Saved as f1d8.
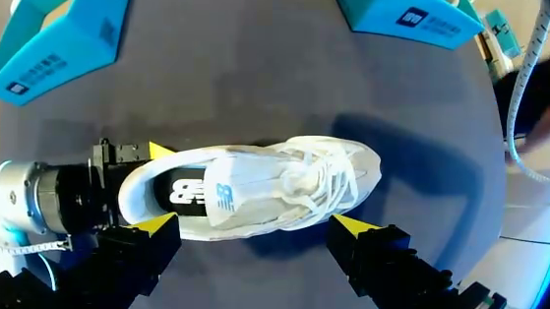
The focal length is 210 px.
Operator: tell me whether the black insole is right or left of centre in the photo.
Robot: left
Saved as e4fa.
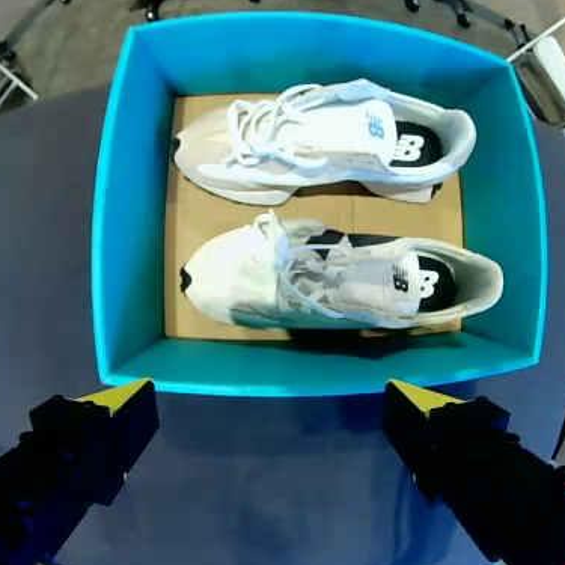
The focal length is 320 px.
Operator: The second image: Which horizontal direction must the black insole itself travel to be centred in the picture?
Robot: left
